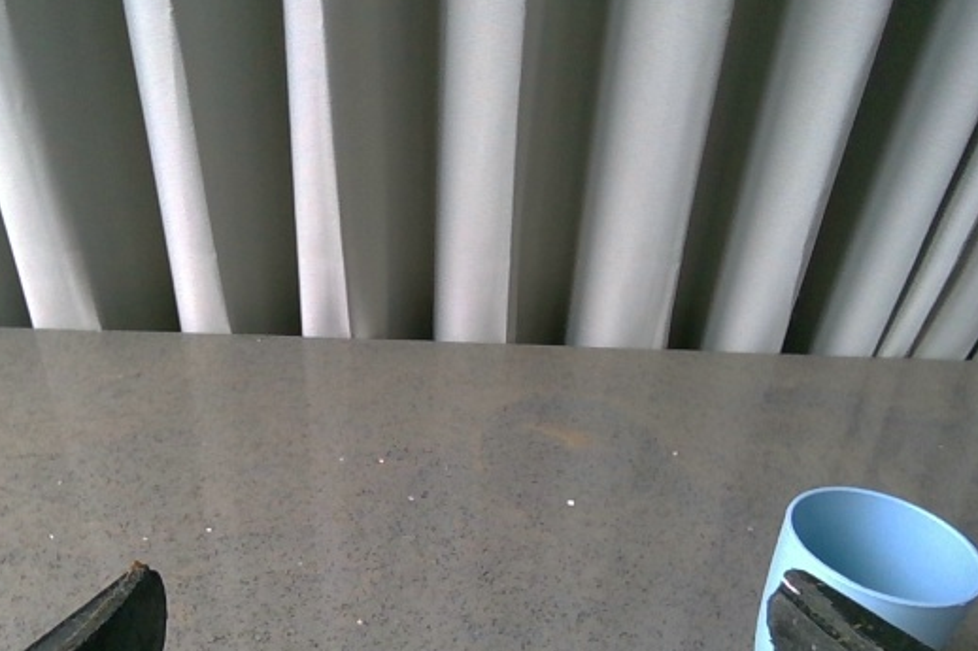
L/R of the blue cup w.r.t. gripper: right
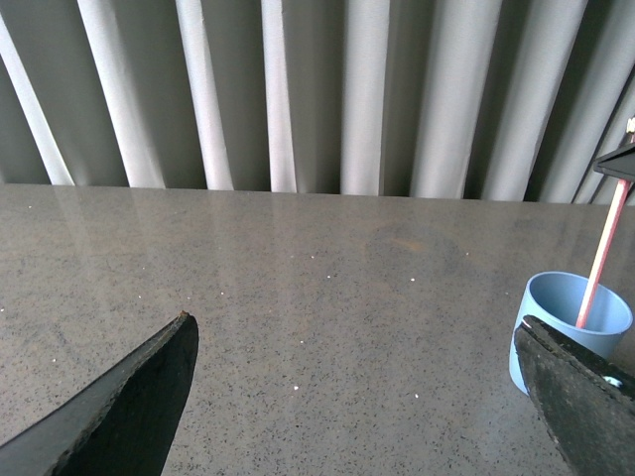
L/R of the blue cup w.r.t. gripper: right
